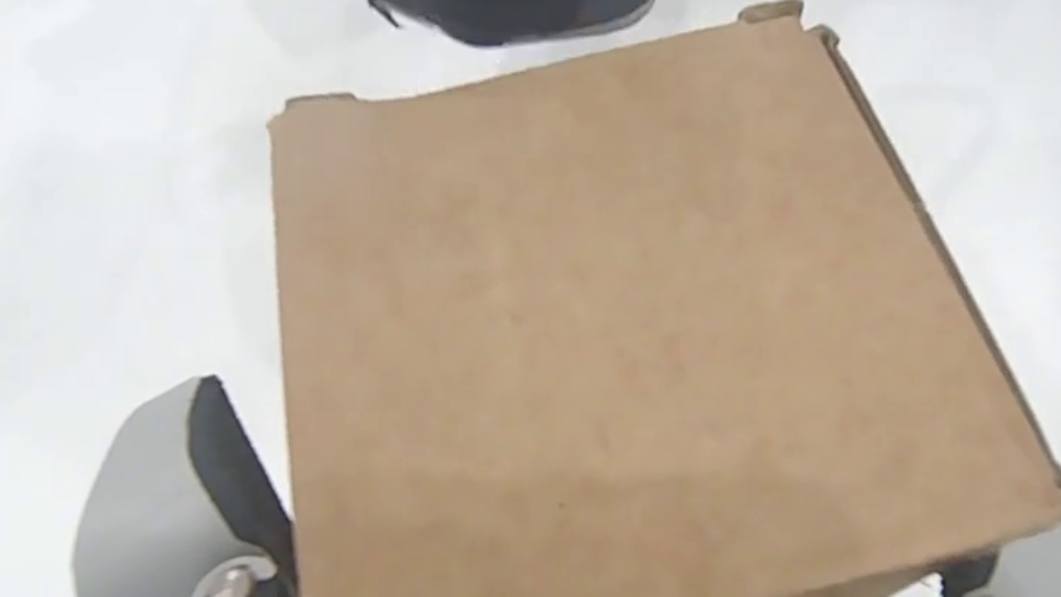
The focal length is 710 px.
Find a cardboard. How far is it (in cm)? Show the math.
Pixel: (647, 370)
Endpoints: (289, 428), (965, 292)
Apparent span = √((965 − 289)² + (428 − 292)²) = 690 px
Physical span ≈ 8.4 cm
Depth = focal length × physical span ÷ apparent span = 710 × 8.4 ÷ 690 = 8.6 cm
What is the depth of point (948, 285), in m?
0.09
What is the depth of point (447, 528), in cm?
7.4
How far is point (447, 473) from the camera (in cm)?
7.7
